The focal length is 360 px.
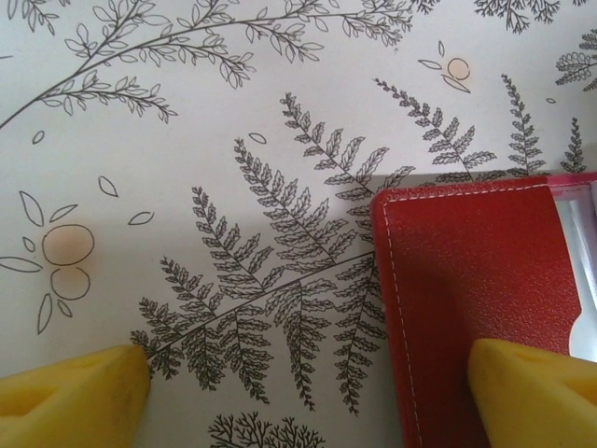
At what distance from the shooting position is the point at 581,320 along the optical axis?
0.346 feet

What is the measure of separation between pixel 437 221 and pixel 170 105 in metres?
0.081

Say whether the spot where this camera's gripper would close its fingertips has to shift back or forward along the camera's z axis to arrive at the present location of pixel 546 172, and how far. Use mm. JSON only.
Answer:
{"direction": "forward", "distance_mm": 23}

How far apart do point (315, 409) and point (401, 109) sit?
0.091m

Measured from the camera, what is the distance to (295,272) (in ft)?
0.337

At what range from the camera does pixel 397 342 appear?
95 mm

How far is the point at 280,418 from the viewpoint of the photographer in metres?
0.099

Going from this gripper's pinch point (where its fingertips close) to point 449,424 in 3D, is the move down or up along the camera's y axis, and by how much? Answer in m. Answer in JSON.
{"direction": "down", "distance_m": 0.018}

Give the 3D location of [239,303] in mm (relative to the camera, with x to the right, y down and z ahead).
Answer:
(-17, 22, 100)

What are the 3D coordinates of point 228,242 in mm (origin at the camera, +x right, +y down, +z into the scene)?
(-20, 5, 101)

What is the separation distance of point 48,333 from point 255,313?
5.3 cm

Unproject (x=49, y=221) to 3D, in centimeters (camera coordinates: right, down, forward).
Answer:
(-6.6, -0.1, 9.5)

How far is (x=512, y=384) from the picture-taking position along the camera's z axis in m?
0.076

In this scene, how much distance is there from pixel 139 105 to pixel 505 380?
114mm

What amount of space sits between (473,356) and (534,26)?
0.358 feet

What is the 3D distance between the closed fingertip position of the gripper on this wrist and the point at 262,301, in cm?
2.0

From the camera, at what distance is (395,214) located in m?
0.097

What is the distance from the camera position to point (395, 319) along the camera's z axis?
0.095 metres

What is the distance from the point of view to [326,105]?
10.8 cm

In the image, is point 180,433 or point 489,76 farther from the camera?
point 489,76

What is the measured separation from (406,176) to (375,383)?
61 mm

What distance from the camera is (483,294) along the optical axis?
0.327ft

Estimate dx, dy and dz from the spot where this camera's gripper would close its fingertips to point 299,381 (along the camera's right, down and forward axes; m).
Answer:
(-0.002, 0.009, 0.007)
